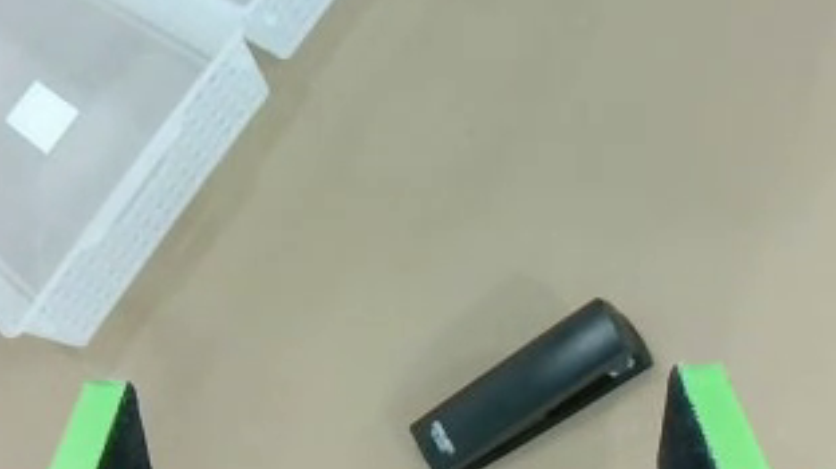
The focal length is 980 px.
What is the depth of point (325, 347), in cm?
51.2
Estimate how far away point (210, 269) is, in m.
0.550
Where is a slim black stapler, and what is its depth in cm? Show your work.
Pixel: (531, 389)
Edge pixels: (423, 460), (633, 326)
Size in pixels = sqrt((633 - 423)^2 + (460 - 326)^2) = 249 px
Physical size ≈ 11.6 cm
Distance from the camera = focal length * physical size / size in pixels = 980 * 11.6 / 249 = 45.7 cm
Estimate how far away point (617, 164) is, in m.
0.514
